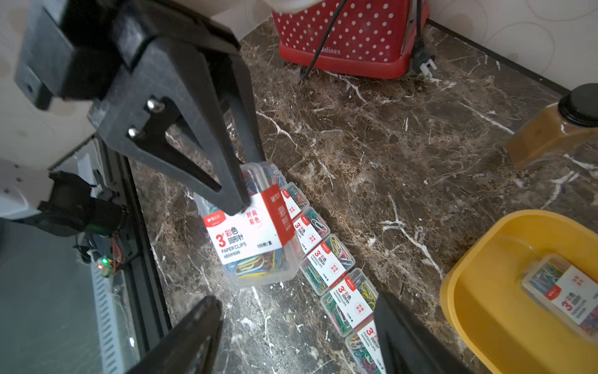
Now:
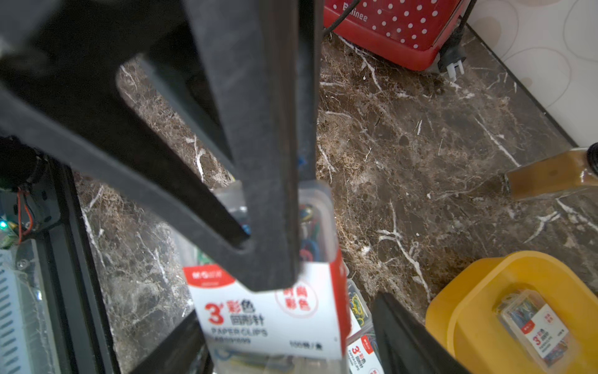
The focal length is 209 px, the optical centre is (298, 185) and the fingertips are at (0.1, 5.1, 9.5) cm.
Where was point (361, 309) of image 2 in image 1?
[372, 294]
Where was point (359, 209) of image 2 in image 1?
[361, 206]
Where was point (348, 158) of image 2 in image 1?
[345, 165]
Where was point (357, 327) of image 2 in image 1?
[369, 310]
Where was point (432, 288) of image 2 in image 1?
[444, 268]
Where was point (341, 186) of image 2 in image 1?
[342, 189]
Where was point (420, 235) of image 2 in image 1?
[422, 220]
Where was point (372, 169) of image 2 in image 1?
[367, 169]
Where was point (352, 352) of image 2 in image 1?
[367, 333]
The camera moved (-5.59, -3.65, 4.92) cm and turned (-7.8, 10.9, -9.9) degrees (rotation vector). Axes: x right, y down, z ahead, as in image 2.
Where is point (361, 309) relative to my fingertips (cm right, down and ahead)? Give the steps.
Match in image 1: (372, 294)
Lens distortion: small
Without the rotation = (372, 294) rotated by (7.8, -10.9, 9.9) degrees = (311, 263)
Parallax in x = 311 - 361 = -50 px
Pixels from centre = 311 - 298 = 13 px
Depth = (focal length * move right - pixels from centre * move ahead) / parallax = (209 * (-5.59) - 13 * 4.92) / (-50) = (-1168.31 - 63.96) / (-50) = -1232.27 / (-50) = 24.6 cm
Right of the camera: about 7.5 cm
Down from the camera: about 13.6 cm
Offset = (right, down, depth) - fingertips = (7.5, 13.6, 24.6) - (0.1, 5.1, 9.5) = (7.4, 8.5, 15.1) cm
Between the fingers? no
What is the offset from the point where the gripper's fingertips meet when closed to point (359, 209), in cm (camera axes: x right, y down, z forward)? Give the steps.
Match in image 1: (361, 206)
Lens distortion: small
Without the rotation = (361, 206) rotated by (7.8, -10.9, 9.9) degrees = (317, 184)
Parallax in x = 317 - 359 = -42 px
Pixels from centre = 317 - 298 = 19 px
Depth = (focal length * move right - pixels from centre * move ahead) / parallax = (209 * (-5.59) - 19 * 4.92) / (-42) = (-1168.31 - 93.48) / (-42) = -1261.79 / (-42) = 30.0 cm
Right of the camera: about 8.8 cm
Down from the camera: about 3.2 cm
Offset = (right, down, depth) - fingertips = (8.8, 3.2, 30.0) - (0.1, 5.1, 9.5) = (8.7, -1.9, 20.5) cm
Between the fingers? no
